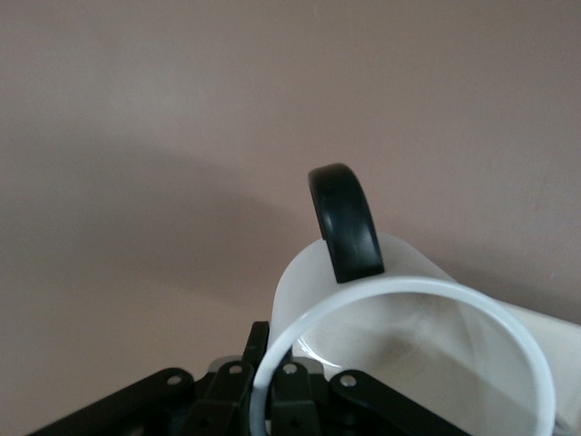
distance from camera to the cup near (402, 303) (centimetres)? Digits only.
18.8
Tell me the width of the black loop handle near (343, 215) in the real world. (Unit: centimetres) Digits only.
1.6
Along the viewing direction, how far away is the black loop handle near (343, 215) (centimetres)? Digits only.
11.1
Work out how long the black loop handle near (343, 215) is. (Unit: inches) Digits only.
1.5
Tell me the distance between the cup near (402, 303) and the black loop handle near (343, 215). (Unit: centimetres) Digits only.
9.9
